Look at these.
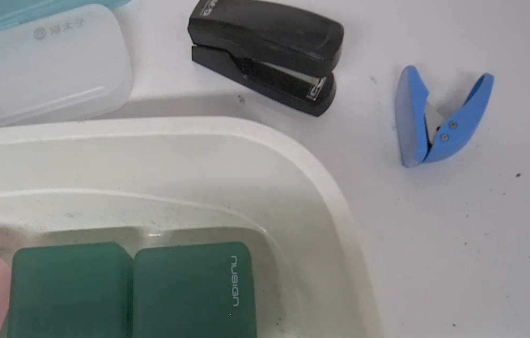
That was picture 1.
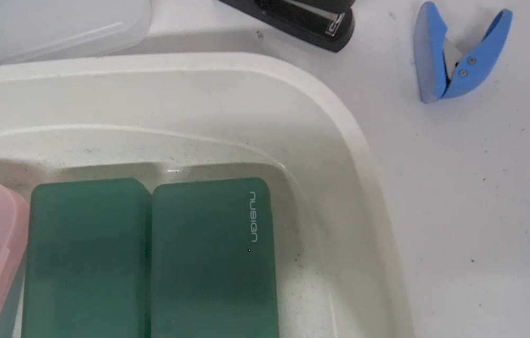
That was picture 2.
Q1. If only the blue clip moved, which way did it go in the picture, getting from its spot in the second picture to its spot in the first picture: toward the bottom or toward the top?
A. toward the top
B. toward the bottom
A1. B. toward the bottom

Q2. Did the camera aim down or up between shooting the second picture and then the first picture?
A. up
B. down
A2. A. up

